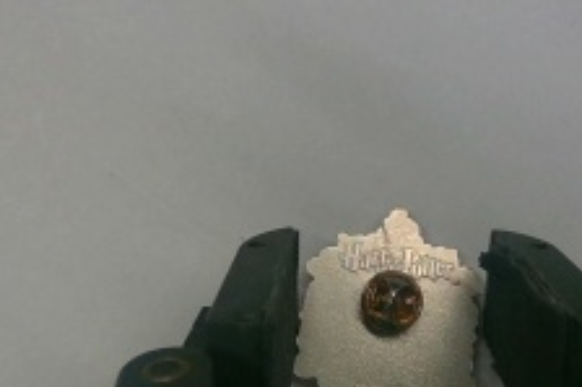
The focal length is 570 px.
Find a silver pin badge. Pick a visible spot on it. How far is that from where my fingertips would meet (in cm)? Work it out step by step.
Where the fingertips would meet: pixel (386, 284), depth ≈ 11.2 cm
Silver pin badge: pixel (388, 364), depth ≈ 9.2 cm
Ahead = object depth - fingertip depth = 9.2 - 11.2 = -2.0 cm
Right of the fingertips ≈ -0.1 cm
Down from the fingertips ≈ 1.2 cm
Total distance = √(ahead² + right² + down²) = √((-2.0)² + (-0.1)² + 1.2²) = 2.3 cm
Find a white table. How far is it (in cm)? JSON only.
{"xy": [53, 97], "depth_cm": 12.9}
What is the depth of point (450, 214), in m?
0.118
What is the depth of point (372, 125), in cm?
12.5
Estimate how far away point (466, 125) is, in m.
0.125
